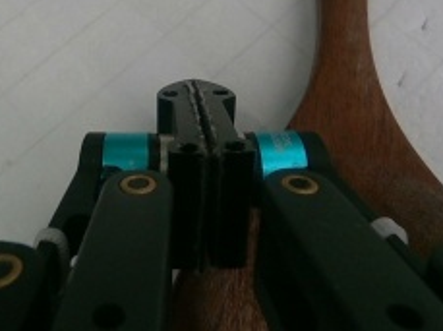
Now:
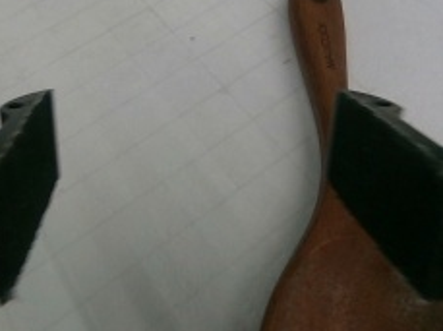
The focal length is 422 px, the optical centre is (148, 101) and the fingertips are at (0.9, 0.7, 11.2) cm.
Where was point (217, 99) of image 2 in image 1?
[216, 5]
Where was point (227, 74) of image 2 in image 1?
out of view
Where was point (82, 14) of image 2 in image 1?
out of view
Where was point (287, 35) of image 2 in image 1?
out of view
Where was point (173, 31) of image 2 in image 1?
out of view
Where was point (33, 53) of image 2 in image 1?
out of view
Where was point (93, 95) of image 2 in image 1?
[40, 24]
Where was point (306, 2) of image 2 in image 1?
out of view
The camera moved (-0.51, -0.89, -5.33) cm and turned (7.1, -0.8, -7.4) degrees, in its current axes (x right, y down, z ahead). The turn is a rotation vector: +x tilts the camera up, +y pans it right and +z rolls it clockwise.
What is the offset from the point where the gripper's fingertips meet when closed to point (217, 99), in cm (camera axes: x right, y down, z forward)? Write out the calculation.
Same point in image 1: (216, 5)
Lens distortion: small
Corrected for the turn = (216, 5) rotated by (-7.1, 0.8, 7.4) degrees = (229, 68)
Disparity in y = 68 - 99 = -31 px
Pixels from centre = 68 - 101 = -33 px
Depth = (focal length × move down - pixels from centre × move ahead) / disparity = (422 × (-0.89) - (-33) × (-5.33)) / (-31) = (-375.58 - 175.89) / (-31) = -551.47 / (-31) = 17.8 cm
Right of the camera = (x - centre x) × depth / focal length = (217 - 148) × 17.8 / 422 = 2.9 cm
Down from the camera = (y - centre y) × depth / focal length = (99 - 101) × 17.8 / 422 = -0.1 cm
From the fingertips = (right, down, depth) - fingertips = (2.9, -0.1, 17.8) - (0.9, 0.7, 11.2) = (2.0, -0.8, 6.6) cm
Is that point where the fingertips would close? no
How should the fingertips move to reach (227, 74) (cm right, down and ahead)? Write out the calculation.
Same point in image 1: out of view, so can't triangulate
Depth by eye ≈ 18.6 cm
Right of the camera = (x - centre x) × depth / focal length = (227 - 148) × 18.6 / 422 = 3.5 cm
Down from the camera = (y - centre y) × depth / focal length = (74 - 101) × 18.6 / 422 = -1.2 cm
From the fingertips = (right, down, depth) - fingertips = (3.5, -1.2, 18.6) - (0.9, 0.7, 11.2) = (2.6, -1.9, 7.4) cm
Is that point where the fingertips would close? no
